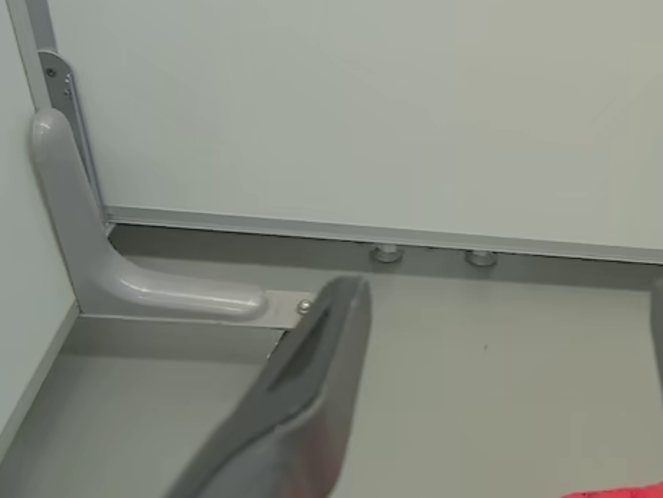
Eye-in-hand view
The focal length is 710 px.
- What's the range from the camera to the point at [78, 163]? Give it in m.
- 0.577m
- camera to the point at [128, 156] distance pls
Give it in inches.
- 28.0in
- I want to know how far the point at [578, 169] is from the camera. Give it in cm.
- 66.7cm
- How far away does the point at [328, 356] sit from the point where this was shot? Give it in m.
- 0.090m
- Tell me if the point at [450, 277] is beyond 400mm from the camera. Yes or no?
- yes
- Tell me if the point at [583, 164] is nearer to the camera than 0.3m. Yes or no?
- no
